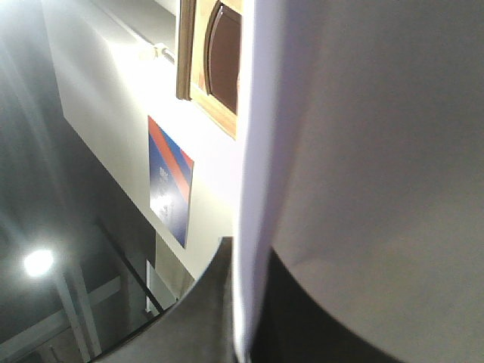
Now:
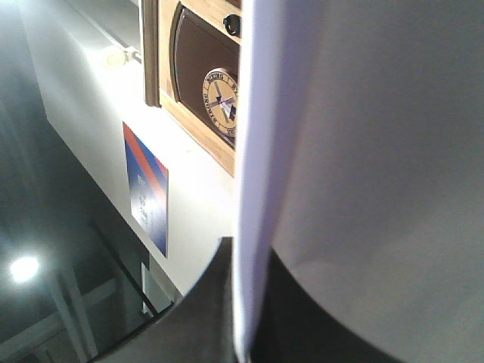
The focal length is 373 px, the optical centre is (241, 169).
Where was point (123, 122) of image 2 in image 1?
[148, 116]
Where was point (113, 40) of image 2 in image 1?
[139, 38]
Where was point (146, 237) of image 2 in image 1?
[164, 229]
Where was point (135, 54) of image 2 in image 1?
[165, 50]
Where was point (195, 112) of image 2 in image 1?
[227, 104]
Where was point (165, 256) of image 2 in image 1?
[184, 248]
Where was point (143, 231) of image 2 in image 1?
[161, 224]
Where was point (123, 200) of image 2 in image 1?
[142, 194]
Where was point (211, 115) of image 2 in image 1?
hidden
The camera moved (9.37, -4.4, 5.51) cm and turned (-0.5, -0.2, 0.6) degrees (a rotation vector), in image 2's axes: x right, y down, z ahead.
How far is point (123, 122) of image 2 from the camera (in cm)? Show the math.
Same point in image 1: (148, 116)
Lens distortion: small
Corrected for the turn = (148, 116) rotated by (0.5, 0.2, -0.6) degrees = (149, 114)
Shift in x = 149 - 123 = 26 px
Pixels from centre = 149 - 241 = -92 px
Depth = (focal length * move right - pixels from centre * move ahead) / shift = (373 * 9.37 - (-92) * 5.51) / 26 = (3495.01 - (-506.92)) / 26 = 4001.93 / 26 = 153.9 cm
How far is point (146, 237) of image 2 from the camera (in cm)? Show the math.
Same point in image 1: (164, 229)
Lens distortion: small
Corrected for the turn = (164, 229) rotated by (0.5, 0.2, -0.6) degrees = (166, 226)
Shift in x = 166 - 146 = 20 px
Pixels from centre = 166 - 241 = -75 px
Depth = (focal length * move right - pixels from centre * move ahead) / shift = (373 * 9.37 - (-75) * 5.51) / 20 = (3495.01 - (-413.25)) / 20 = 3908.26 / 20 = 195.4 cm
